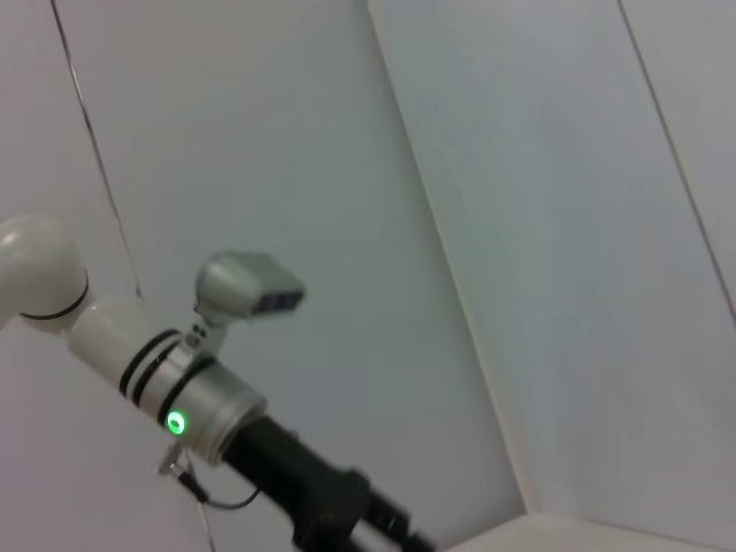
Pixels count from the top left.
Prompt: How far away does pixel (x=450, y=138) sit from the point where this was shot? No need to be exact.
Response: 35 inches

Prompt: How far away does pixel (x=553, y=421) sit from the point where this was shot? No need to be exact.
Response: 33 inches

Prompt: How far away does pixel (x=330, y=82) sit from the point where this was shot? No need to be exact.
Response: 36 inches

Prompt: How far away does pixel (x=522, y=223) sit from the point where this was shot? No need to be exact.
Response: 32 inches

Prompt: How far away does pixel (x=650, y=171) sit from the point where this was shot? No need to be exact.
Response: 27 inches

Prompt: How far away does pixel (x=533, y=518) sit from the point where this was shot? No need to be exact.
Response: 35 inches

